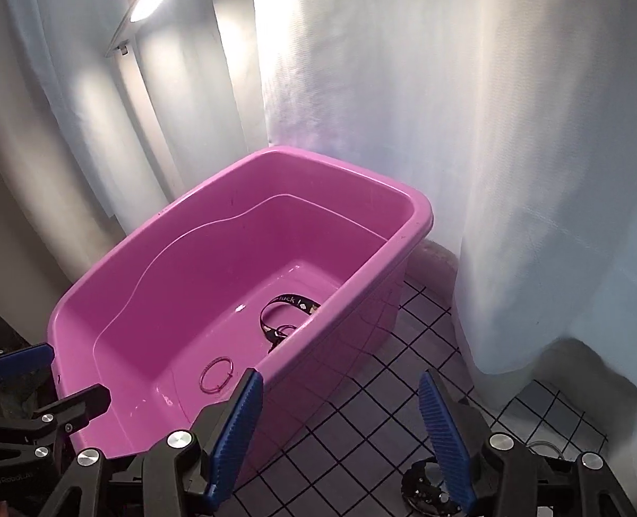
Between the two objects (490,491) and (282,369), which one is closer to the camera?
(490,491)

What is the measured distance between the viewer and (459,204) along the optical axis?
1.037 feet

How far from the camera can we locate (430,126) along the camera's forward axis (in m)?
0.293

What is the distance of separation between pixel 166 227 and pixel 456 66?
339 mm

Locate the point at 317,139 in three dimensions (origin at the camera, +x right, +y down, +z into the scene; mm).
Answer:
(-3, -136, 354)

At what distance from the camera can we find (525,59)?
118 mm

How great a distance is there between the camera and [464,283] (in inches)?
11.41

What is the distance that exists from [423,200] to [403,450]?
0.255 m

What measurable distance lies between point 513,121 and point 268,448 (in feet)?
1.112

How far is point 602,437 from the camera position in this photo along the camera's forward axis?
233 millimetres

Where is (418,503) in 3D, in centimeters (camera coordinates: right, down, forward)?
(9.3, 23.0, 23.4)

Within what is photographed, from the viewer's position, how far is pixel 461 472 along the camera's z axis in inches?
2.50

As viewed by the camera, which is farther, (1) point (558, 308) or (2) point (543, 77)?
(1) point (558, 308)

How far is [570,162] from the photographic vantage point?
0.417 ft

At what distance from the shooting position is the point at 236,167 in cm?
38.1

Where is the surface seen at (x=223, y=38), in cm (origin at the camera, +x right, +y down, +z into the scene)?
(-13.0, -29.8, 35.1)

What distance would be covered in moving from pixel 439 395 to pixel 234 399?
0.214 feet

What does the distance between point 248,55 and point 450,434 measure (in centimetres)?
45.3

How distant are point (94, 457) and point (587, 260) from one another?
0.266 metres

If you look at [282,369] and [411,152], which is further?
[411,152]

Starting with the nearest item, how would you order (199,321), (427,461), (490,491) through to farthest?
(490,491) < (427,461) < (199,321)

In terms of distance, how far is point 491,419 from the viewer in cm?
29.5

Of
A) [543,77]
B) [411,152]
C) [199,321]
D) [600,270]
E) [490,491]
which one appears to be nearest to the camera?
[490,491]
